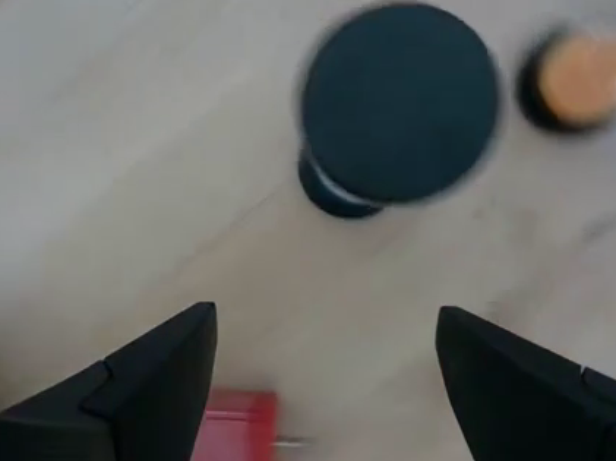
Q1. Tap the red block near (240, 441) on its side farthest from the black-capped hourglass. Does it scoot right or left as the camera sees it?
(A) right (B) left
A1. (A)

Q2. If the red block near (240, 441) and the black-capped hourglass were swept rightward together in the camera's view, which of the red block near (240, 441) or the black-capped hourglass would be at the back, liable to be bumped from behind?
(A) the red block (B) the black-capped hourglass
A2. (A)

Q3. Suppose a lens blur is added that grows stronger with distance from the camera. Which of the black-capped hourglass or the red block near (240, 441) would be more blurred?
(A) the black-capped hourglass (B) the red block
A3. (B)

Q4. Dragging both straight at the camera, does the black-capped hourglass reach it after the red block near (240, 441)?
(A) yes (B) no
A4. (B)

